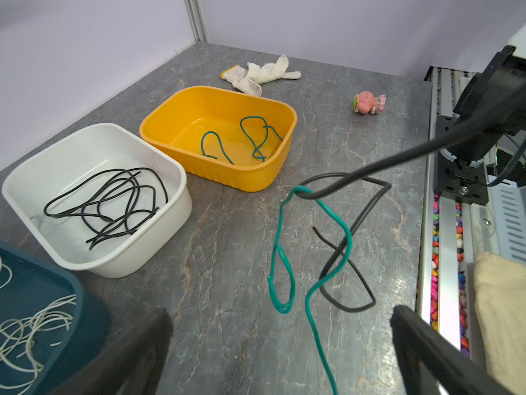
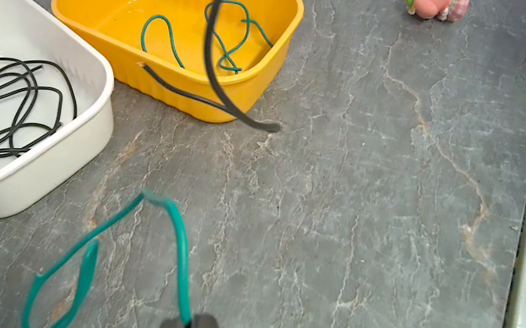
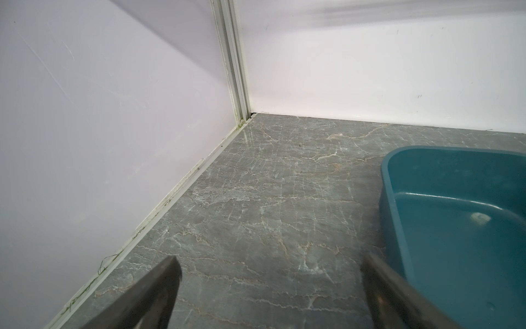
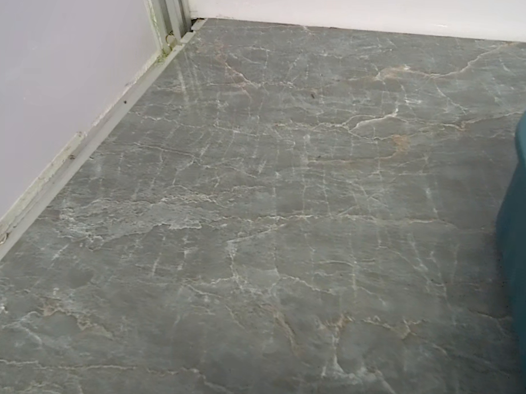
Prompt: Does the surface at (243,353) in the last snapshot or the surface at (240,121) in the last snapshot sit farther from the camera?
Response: The surface at (240,121) in the last snapshot

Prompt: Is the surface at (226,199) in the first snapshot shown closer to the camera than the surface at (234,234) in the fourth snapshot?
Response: Nope

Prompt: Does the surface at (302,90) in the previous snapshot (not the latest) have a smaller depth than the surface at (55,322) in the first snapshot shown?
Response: Nope

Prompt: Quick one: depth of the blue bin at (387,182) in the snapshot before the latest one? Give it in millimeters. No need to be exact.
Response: 175 mm

